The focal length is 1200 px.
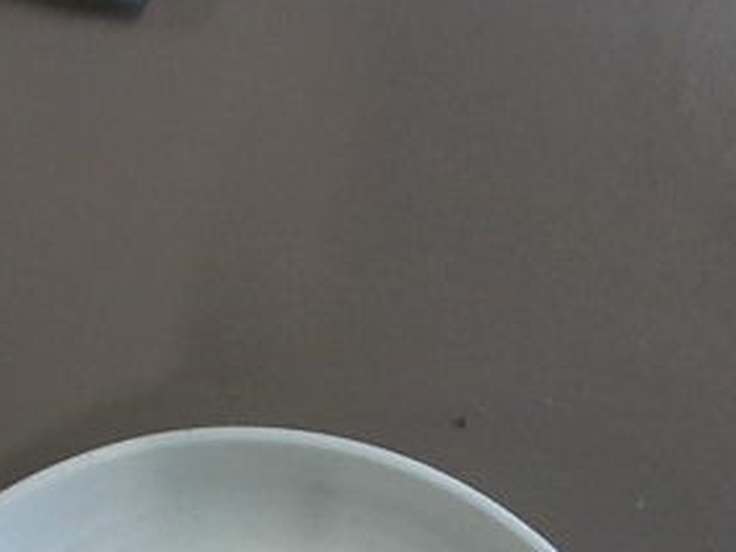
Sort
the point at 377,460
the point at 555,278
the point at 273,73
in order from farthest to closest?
the point at 273,73
the point at 555,278
the point at 377,460

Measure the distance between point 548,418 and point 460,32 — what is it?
3.95 inches

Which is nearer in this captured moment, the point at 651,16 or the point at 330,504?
the point at 330,504

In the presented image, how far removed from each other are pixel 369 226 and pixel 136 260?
0.06m

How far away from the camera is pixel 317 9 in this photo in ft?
1.03

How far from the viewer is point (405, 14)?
1.016 ft

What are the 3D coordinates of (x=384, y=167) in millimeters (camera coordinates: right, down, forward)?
(4, -27, 301)

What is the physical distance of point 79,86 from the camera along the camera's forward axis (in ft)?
1.04

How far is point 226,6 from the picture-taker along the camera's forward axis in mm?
317

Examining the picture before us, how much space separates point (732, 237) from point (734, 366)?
0.03m

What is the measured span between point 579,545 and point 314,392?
2.89 inches

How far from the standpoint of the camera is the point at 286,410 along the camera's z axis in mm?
293

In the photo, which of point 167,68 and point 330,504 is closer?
point 330,504

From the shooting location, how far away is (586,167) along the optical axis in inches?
11.55

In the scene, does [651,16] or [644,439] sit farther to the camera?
[651,16]

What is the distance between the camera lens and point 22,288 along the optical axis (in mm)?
309

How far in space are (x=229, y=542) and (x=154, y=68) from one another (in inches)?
4.81

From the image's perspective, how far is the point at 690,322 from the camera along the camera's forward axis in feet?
0.92

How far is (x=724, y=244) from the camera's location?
0.28 meters

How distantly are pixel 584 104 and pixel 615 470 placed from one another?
0.09 metres

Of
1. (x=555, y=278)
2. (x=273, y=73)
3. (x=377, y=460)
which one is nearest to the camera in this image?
(x=377, y=460)

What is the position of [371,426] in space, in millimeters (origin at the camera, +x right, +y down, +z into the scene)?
(1, 36, 289)

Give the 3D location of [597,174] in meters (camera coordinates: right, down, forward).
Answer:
(0.056, -0.025, 0.292)
